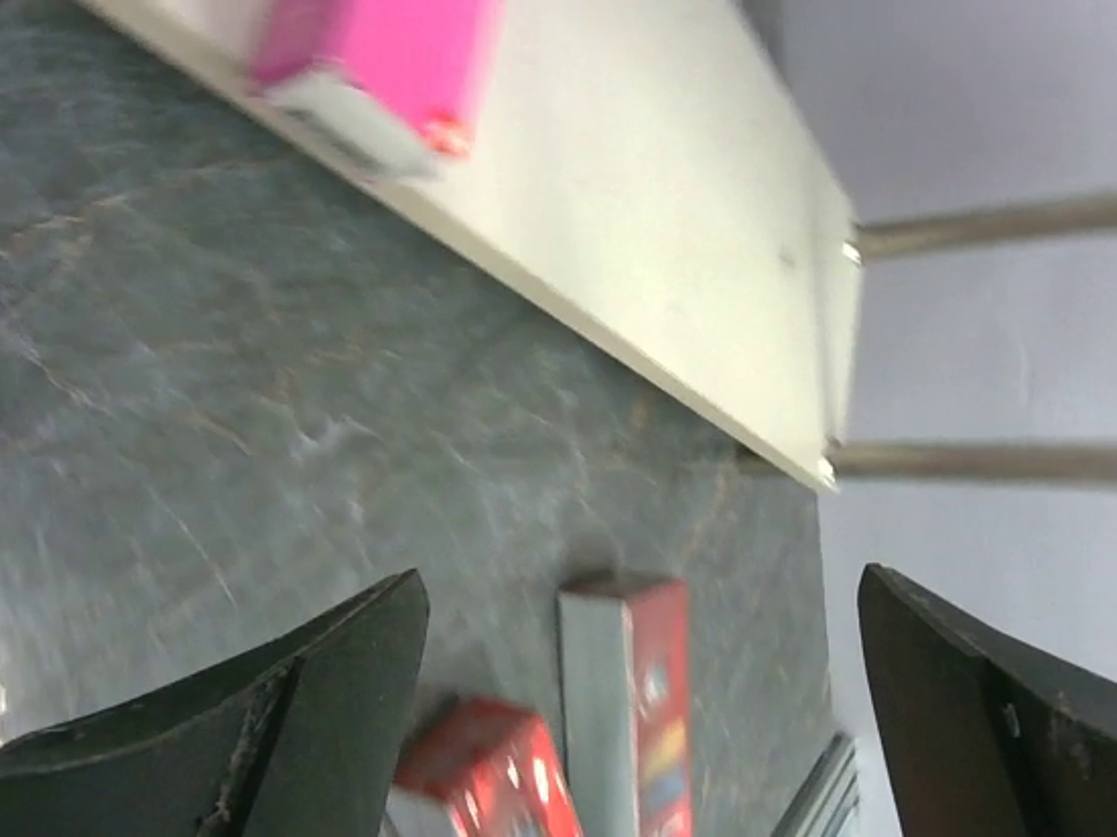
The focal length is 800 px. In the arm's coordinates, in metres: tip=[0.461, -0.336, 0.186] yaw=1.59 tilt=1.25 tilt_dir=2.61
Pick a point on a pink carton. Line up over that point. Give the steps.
Pink carton: at (382, 76)
Where the gripper would land: (185, 572)
Gap right in the picture ≈ -0.014 m, after correcting for the viewing angle (in raw pixels, the point is right of the landing spot)
Gap up in the picture ≈ 0.113 m
Picture right, in the arm's axes = (cos(yaw), sin(yaw)) = (cos(1.59), sin(1.59)) = (-0.019, 1.000)
Picture up, in the arm's axes = (-sin(yaw), cos(yaw)) = (-1.000, -0.019)
Move = gap right × picture right + gap up × picture up = -0.014 × (-0.019, 1.000) + 0.113 × (-1.000, -0.019) = (-0.113, -0.016) m
Goal = tip + move = (0.461, -0.336) + (-0.113, -0.016) = (0.348, -0.352) m
Length of the move = √((-0.113)² + (-0.016)²) = 0.114 m
Lined up before moving (within 0.02 m)? 0.114 ≥ 0.02, so no
